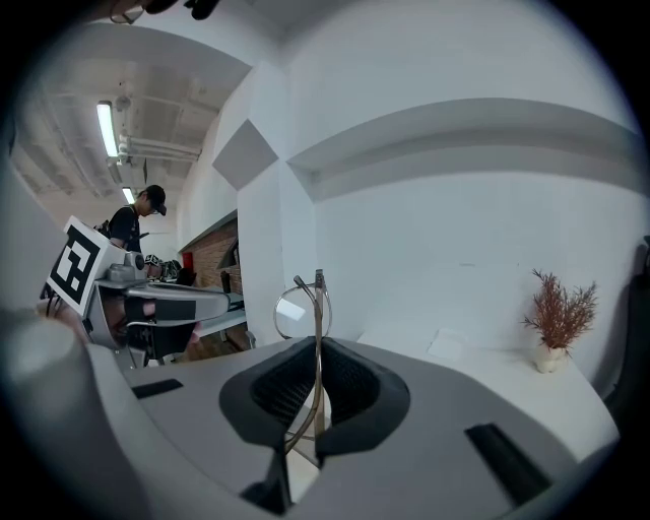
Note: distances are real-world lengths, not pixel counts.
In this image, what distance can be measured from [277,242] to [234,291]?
107.2 cm

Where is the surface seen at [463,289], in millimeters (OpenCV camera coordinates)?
(435, 90, 372)

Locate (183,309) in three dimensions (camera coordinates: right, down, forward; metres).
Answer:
(-0.131, 0.045, 0.111)

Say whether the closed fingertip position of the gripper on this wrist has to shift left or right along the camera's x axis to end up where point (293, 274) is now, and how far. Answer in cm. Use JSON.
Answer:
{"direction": "left", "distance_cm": 11.1}

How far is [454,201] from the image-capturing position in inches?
14.50

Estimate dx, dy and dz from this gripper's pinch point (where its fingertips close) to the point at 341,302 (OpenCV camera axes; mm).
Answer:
(87, 124, 534)

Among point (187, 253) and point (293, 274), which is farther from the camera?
point (187, 253)

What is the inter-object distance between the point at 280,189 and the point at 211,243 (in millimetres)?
1671

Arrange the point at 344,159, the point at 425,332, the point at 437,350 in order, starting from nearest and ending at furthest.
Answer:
1. the point at 437,350
2. the point at 425,332
3. the point at 344,159

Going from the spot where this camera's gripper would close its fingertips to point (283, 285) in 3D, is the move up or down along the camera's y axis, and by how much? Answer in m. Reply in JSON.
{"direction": "down", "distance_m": 0.042}

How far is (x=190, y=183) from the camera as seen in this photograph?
2083mm

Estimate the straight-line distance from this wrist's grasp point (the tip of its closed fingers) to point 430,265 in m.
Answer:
0.479

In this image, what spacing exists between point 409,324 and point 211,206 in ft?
5.698

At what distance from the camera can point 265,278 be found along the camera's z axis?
63.9 centimetres

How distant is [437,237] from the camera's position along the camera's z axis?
1.355 feet

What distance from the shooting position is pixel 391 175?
47.5 cm

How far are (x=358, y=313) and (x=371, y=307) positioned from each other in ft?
0.215

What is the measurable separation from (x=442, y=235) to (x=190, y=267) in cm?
379.7

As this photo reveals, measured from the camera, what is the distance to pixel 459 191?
0.354 meters

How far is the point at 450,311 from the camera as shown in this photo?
39.7 centimetres

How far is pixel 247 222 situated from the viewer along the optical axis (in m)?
0.712

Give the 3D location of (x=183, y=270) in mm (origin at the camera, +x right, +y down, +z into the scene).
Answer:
(-2075, 146, 1810)

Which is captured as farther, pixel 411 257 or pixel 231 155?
pixel 231 155

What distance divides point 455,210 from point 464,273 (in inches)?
7.66

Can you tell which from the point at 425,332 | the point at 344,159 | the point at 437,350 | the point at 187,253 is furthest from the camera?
the point at 187,253

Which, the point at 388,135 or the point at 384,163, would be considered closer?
the point at 388,135

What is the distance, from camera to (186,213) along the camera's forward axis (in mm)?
2244
